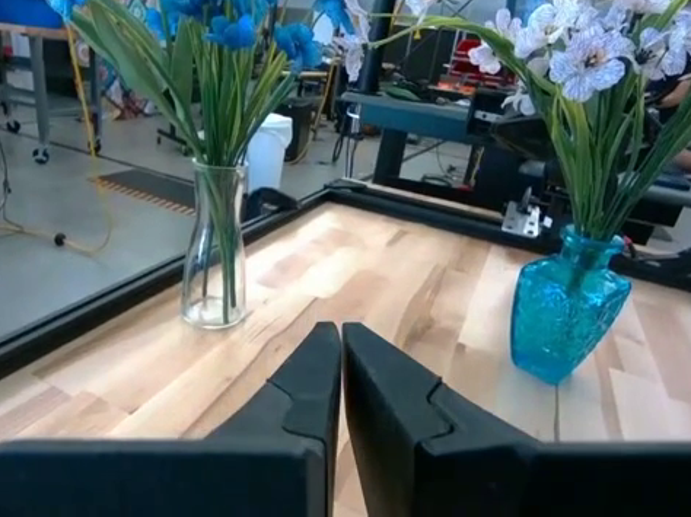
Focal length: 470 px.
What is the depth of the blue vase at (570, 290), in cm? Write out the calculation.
True size ≈ 12.1 cm
Opposite edges: (527, 370), (597, 242)
Apparent size = √((597 - 527)² + (370 - 242)²) = 146 px
Distance from the camera = focal length · true size / apparent size = 470 · 12.1 / 146 = 39.0 cm
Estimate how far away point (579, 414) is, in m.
0.36
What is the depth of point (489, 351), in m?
0.43
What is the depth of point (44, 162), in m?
3.66
